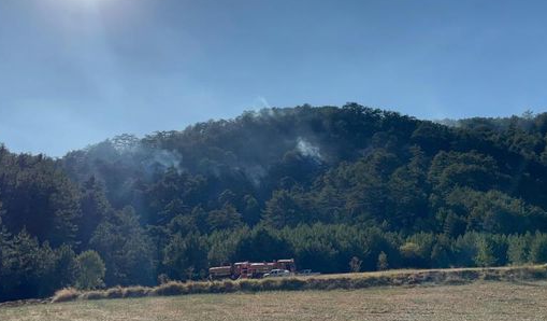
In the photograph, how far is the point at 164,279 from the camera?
67.9 metres

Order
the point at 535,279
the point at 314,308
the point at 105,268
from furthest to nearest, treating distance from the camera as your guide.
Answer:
the point at 105,268 > the point at 535,279 > the point at 314,308

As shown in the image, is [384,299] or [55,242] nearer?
[384,299]

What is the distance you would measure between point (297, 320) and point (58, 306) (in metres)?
18.7

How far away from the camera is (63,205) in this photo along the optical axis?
3040 inches

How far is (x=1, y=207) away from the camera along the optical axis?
229 feet

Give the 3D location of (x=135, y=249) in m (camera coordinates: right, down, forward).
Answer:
(-16.68, 10.76, 79.53)

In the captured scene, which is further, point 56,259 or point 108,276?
point 108,276

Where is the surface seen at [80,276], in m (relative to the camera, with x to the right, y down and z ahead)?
(-18.39, 10.99, 62.51)

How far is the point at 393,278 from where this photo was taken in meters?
45.7

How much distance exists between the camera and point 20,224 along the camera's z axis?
73.5 meters

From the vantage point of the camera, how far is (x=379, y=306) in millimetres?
32973

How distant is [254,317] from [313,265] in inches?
1966

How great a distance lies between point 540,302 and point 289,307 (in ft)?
41.2

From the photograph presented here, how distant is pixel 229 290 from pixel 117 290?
797cm

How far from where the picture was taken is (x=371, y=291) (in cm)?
4273

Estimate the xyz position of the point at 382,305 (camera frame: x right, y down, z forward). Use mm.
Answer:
(5618, 7480, 33498)

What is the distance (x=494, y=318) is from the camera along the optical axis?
86.1 ft

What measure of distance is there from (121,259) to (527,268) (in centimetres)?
4853

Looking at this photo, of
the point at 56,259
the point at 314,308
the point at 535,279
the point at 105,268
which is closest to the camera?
the point at 314,308

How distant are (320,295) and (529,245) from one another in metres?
35.2

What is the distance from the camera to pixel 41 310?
1466 inches

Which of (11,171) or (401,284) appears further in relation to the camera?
(11,171)
